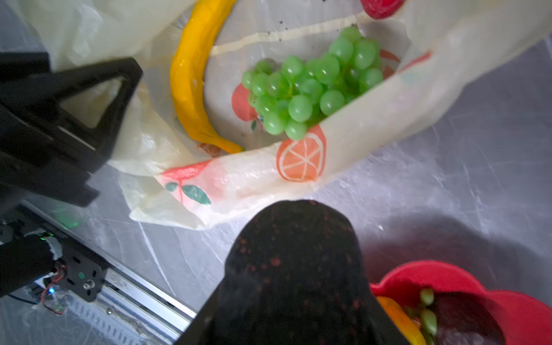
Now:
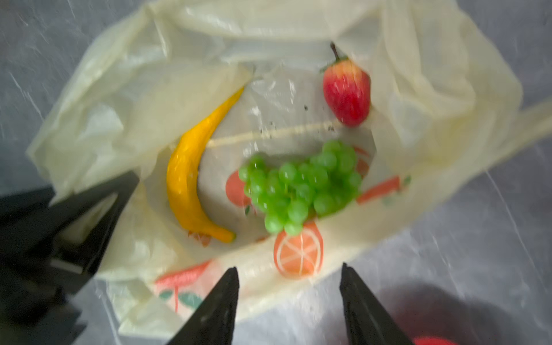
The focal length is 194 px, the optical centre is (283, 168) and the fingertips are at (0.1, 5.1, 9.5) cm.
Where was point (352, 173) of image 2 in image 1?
[371, 69]
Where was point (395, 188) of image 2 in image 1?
[421, 60]
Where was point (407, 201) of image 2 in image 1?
[435, 67]
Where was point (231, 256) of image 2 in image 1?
[232, 157]
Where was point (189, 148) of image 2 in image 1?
[191, 48]
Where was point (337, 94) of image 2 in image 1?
out of view
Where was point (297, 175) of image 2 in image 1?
[303, 71]
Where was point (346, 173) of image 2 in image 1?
[364, 70]
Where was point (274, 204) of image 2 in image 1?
[275, 105]
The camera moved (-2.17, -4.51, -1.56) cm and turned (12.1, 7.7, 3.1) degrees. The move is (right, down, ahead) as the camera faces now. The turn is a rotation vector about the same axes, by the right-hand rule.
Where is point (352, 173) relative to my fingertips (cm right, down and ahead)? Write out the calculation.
Match in image 1: (371, 69)
Lens distortion: small, but non-square pixels can throw off triangulation
Depth by eye ≈ 19.0 cm
Right of the camera = (x − centre x) × depth ÷ focal length = (352 − 283) × 19.0 ÷ 194 = 6.8 cm
Down from the camera = (y − centre y) × depth ÷ focal length = (173 − 168) × 19.0 ÷ 194 = 0.5 cm
Offset = (right, down, depth) − fingertips = (6.8, 0.5, 19.0) − (0.1, 5.1, 9.5) = (6.7, -4.6, 9.5) cm
Between the fingers? no
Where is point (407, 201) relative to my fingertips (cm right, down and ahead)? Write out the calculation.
Match in image 1: (435, 67)
Lens distortion: small, but non-square pixels can throw off triangulation
Depth by eye ≈ 13.1 cm
Right of the camera = (x − centre x) × depth ÷ focal length = (407 − 283) × 13.1 ÷ 194 = 8.4 cm
Down from the camera = (y − centre y) × depth ÷ focal length = (201 − 168) × 13.1 ÷ 194 = 2.2 cm
Offset = (right, down, depth) − fingertips = (8.4, 2.2, 13.1) − (0.1, 5.1, 9.5) = (8.3, -2.9, 3.6) cm
Between the fingers? no
